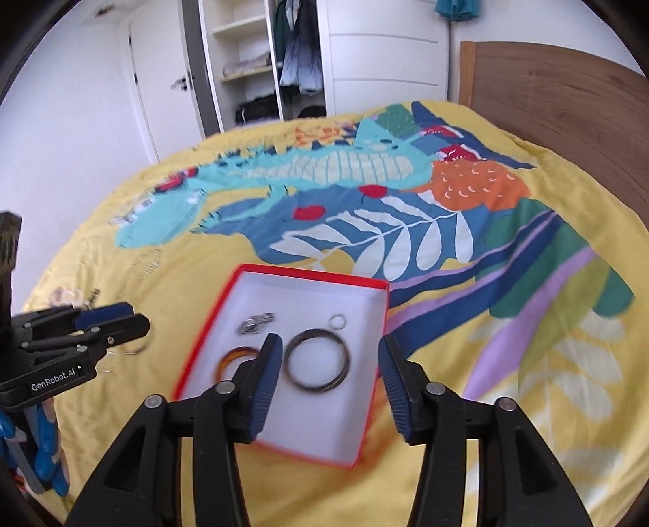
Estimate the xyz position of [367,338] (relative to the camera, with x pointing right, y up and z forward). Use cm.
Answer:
(4.2, -7.0, 27.6)

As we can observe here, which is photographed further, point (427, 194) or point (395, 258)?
point (427, 194)

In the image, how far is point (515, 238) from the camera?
0.29 metres

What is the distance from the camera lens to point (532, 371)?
18.9cm

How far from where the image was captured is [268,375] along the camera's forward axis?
0.09m

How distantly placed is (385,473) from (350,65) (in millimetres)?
1591

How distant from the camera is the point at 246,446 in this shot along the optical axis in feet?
0.67

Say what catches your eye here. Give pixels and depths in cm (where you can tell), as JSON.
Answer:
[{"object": "small silver ring", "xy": [337, 322]}, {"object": "silver link bracelet", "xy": [255, 322]}, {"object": "amber bangle", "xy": [226, 358]}, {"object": "dark bangle", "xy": [318, 360]}, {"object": "red-rimmed white box", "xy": [370, 386], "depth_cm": 23.7}]

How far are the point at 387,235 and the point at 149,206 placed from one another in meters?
0.70

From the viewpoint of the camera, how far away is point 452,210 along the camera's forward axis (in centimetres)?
39.8

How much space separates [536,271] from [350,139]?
70.2 cm

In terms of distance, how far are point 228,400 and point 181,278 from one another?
37.9cm

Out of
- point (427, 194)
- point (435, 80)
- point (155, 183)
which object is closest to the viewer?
point (427, 194)

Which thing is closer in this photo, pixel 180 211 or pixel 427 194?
pixel 427 194

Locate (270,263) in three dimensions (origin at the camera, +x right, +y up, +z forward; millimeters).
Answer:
(-90, 20, 372)

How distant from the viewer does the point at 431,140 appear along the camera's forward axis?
58.4 cm

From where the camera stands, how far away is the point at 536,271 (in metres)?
0.24

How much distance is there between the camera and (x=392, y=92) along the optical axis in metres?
1.13
